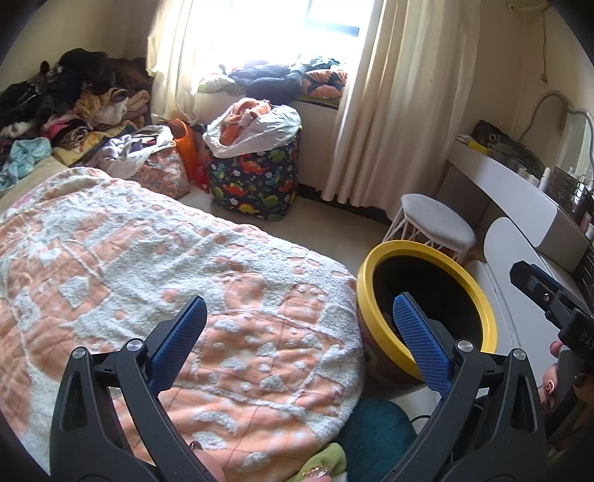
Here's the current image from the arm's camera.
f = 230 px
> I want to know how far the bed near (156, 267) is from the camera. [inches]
10.4 in
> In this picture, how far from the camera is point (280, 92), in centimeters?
115.9 cm
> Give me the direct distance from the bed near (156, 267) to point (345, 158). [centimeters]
113.8 cm
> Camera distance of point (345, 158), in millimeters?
1194 mm
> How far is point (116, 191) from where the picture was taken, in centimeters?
38.0 cm
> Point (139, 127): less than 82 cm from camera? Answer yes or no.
no
